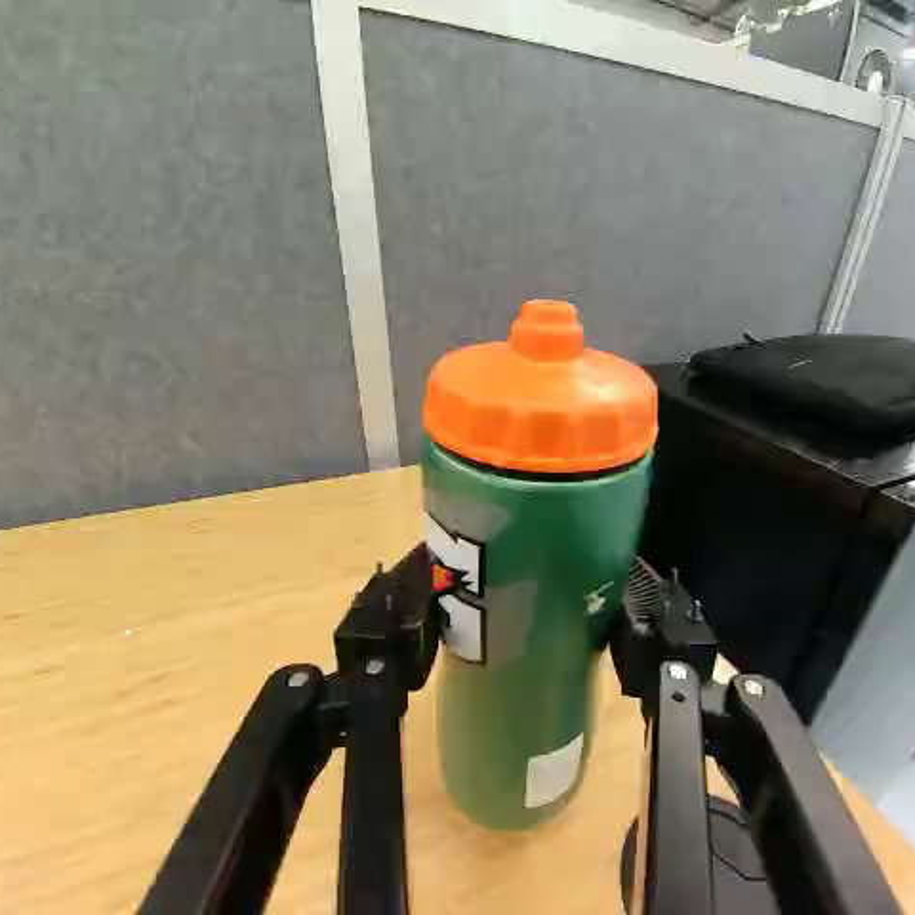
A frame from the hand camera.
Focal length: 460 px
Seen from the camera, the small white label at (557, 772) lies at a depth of 179 mm.
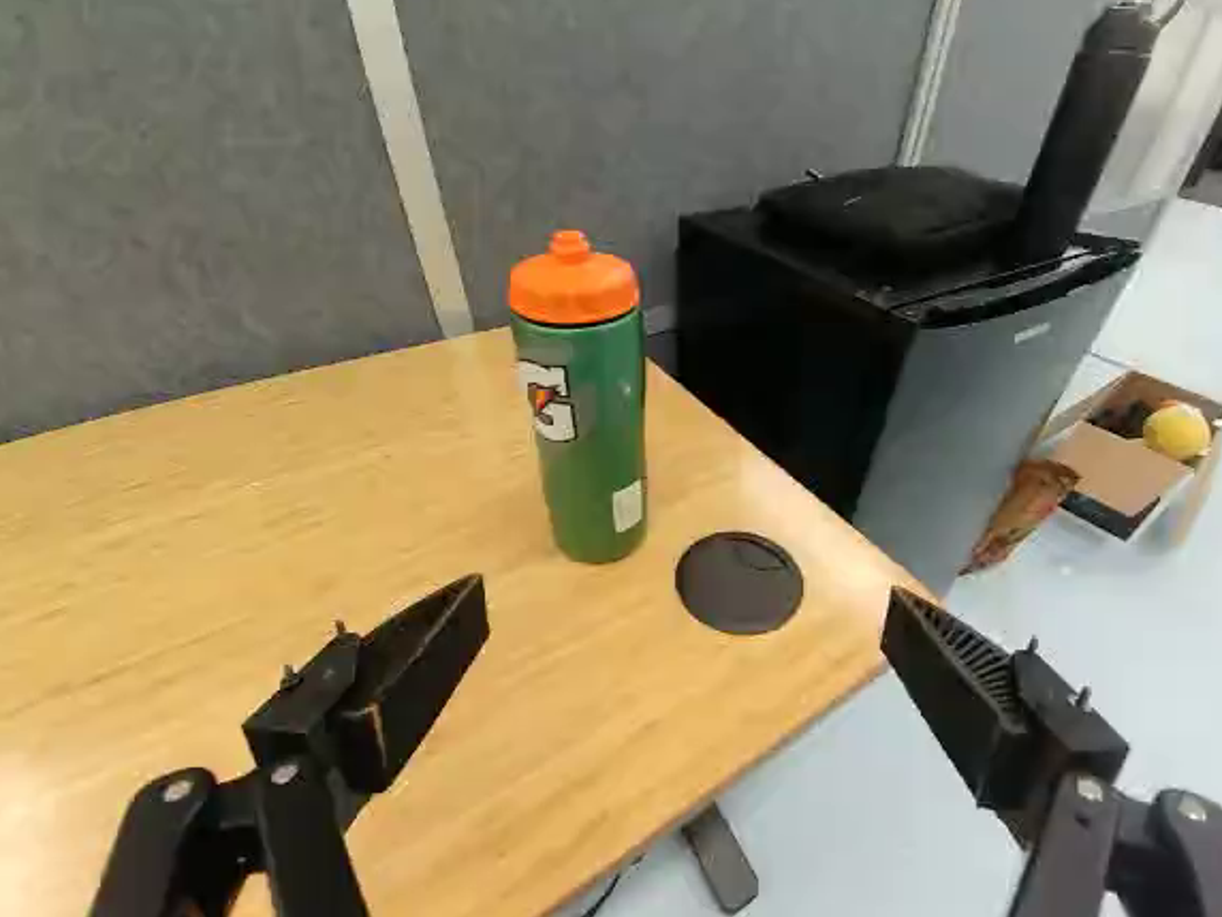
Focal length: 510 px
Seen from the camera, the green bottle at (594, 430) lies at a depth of 297 mm.
